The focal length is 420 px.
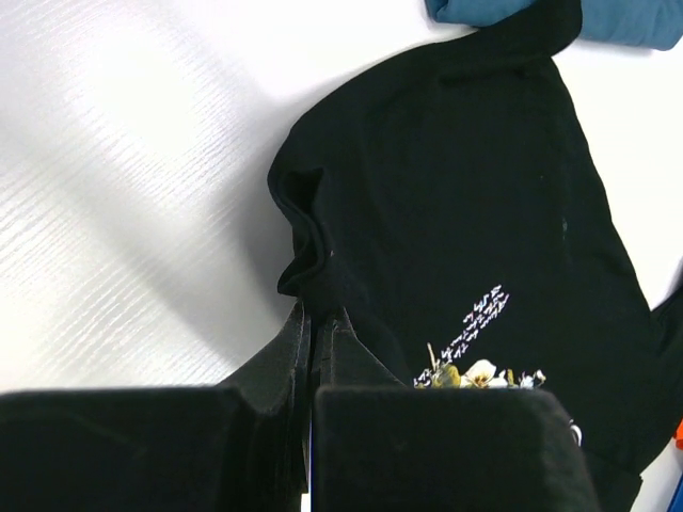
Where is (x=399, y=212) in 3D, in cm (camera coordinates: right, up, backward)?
(3.9, 3.4, -29.7)

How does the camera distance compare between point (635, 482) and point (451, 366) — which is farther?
point (635, 482)

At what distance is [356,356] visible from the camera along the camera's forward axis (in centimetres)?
9.1

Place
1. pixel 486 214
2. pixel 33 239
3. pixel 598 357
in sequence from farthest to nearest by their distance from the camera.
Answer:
pixel 598 357 → pixel 486 214 → pixel 33 239

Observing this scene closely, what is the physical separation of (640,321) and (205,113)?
19.15 inches

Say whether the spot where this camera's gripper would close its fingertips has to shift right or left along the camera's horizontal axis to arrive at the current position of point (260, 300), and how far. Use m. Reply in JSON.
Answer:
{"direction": "left", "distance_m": 0.047}

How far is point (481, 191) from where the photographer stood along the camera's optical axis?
33.1 cm

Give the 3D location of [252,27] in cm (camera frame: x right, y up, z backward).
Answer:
(-5.4, 13.7, -24.2)

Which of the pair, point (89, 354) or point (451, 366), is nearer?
point (89, 354)

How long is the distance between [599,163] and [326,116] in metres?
0.29

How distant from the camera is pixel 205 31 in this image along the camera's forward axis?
0.761 feet

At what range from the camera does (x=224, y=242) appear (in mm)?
255

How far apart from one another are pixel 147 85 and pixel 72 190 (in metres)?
0.07

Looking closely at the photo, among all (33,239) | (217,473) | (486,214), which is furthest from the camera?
(486,214)

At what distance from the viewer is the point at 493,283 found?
34.9 centimetres

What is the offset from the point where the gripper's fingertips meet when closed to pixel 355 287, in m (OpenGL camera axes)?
(0.014, 0.001, -0.132)

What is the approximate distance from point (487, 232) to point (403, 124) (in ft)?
0.37

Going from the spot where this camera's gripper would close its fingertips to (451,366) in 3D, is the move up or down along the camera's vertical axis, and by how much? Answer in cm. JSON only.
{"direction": "down", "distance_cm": 6.7}

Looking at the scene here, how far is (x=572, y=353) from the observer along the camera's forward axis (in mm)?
407

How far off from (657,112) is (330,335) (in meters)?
0.49

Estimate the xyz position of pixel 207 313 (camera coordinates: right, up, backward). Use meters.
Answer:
(-0.084, -0.032, -0.257)

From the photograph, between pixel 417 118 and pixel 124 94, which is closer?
pixel 124 94

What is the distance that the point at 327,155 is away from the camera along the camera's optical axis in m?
0.26

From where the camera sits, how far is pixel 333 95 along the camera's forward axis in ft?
0.86

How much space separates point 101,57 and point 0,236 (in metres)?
0.10

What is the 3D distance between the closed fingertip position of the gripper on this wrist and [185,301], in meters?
0.14

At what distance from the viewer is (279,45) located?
0.25 meters
